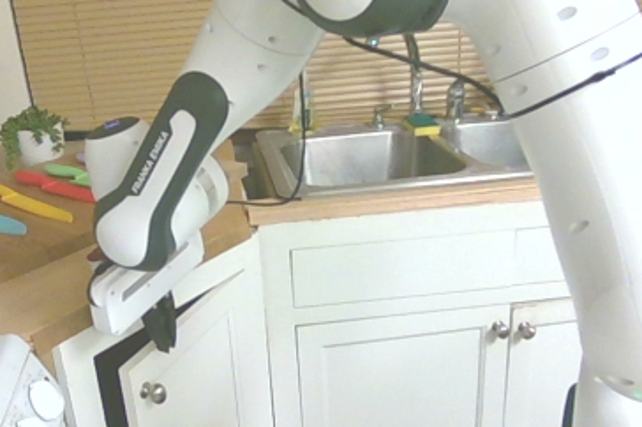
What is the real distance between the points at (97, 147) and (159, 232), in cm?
16.1
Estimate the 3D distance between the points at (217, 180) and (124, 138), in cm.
12.1
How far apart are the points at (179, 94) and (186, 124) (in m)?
0.029
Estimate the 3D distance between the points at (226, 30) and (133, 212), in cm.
21.6
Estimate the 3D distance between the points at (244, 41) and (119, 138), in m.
0.247
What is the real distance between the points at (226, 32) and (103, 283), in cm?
38.3
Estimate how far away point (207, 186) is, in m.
0.814
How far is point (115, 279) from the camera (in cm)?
88.3
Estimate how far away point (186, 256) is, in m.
0.992
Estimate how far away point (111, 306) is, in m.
0.885
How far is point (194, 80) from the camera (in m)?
0.657
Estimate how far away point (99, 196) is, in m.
0.860
